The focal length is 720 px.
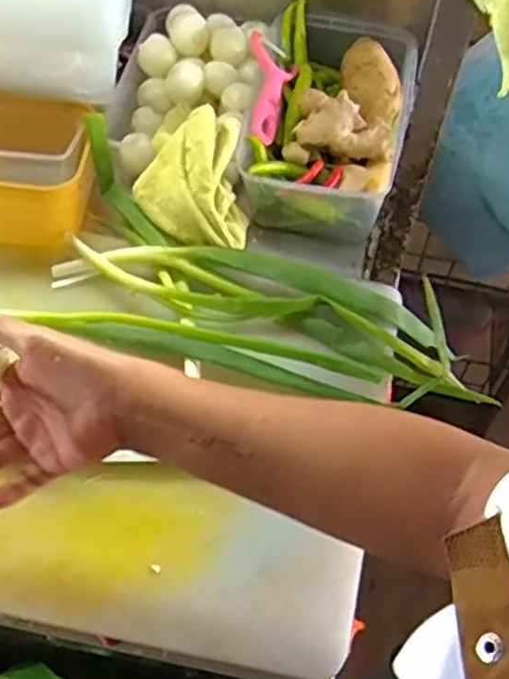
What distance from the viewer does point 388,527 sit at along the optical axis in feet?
1.340

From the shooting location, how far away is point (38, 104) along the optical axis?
785 millimetres

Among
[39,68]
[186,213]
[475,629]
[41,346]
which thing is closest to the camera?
[475,629]

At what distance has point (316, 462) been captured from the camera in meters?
0.418

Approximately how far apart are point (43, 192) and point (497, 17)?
0.397 meters

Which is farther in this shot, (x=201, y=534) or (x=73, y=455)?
(x=201, y=534)

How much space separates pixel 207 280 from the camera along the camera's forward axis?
2.188 feet

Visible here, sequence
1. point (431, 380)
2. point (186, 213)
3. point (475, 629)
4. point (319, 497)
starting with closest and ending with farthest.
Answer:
point (475, 629), point (319, 497), point (431, 380), point (186, 213)

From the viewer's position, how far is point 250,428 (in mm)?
434

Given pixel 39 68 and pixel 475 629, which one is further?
pixel 39 68

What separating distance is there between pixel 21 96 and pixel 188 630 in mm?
555

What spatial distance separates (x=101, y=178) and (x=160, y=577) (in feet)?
1.303

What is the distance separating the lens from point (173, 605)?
525mm

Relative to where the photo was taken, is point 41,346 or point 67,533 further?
point 67,533

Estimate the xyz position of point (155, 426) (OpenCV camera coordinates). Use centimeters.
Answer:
(-6.1, 5.5, 45.3)

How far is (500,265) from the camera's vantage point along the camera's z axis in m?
0.968

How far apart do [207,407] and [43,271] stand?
334mm

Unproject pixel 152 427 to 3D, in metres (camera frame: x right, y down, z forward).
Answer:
(-0.064, 0.055, 0.454)

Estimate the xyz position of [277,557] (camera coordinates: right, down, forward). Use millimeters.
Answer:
(18, 167, 543)

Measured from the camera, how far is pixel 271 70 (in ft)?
2.510

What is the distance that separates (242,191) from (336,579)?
1.261 ft

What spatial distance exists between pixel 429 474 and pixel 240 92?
19.92 inches

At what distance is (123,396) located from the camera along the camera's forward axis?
0.458 metres
